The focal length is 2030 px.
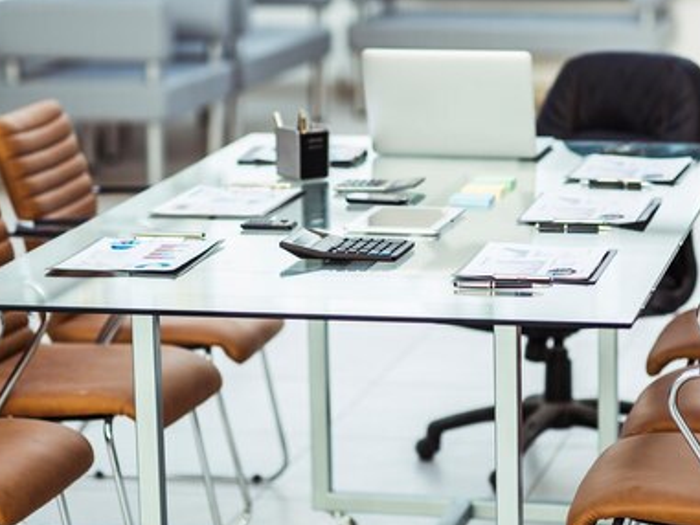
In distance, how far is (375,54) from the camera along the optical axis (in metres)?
4.93

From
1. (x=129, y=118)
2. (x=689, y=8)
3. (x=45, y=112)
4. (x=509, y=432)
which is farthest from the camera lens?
(x=689, y=8)

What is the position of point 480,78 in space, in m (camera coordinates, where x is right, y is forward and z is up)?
(0.31, 4.87, 0.44)

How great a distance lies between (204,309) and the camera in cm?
358

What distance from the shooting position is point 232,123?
32.7 feet

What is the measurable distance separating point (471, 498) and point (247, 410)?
1279 mm

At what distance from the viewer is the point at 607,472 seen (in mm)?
3625

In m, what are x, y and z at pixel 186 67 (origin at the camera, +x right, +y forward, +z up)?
(-0.77, 9.57, 0.92)

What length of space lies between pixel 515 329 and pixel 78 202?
1.87 metres

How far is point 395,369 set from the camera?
620 centimetres

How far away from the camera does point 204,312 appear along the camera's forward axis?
3.56 m

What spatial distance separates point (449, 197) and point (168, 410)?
2.67 feet

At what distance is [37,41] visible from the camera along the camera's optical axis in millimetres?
8978

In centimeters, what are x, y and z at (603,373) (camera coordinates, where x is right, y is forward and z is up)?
(59, 471, -26)

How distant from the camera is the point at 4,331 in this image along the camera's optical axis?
449 cm

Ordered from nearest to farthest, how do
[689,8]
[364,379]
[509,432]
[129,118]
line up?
[509,432]
[364,379]
[129,118]
[689,8]

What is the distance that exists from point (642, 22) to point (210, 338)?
6154 mm

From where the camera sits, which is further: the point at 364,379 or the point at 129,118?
the point at 129,118

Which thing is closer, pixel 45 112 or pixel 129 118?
pixel 45 112

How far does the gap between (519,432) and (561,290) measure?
0.28 m

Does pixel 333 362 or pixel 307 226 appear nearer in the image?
pixel 307 226

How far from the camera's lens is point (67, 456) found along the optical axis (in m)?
3.90

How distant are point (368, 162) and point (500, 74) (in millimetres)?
429
